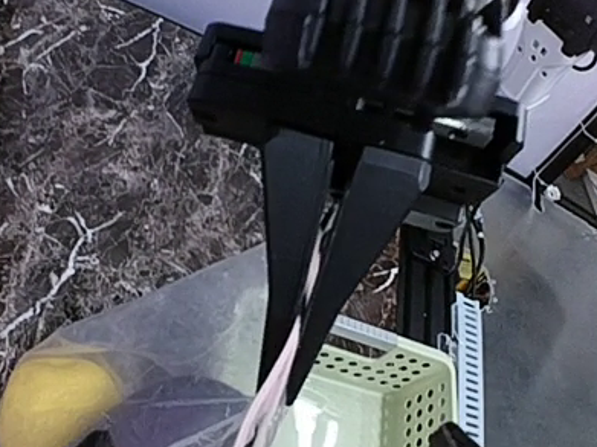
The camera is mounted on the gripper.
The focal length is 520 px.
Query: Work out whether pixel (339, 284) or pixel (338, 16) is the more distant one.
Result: pixel (339, 284)
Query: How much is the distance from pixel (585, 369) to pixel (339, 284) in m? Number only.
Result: 0.69
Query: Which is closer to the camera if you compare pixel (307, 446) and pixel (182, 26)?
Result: pixel (307, 446)
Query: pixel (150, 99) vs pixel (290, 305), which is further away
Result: pixel (150, 99)
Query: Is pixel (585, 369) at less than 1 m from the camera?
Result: yes
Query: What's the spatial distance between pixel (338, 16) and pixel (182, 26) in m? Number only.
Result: 0.73
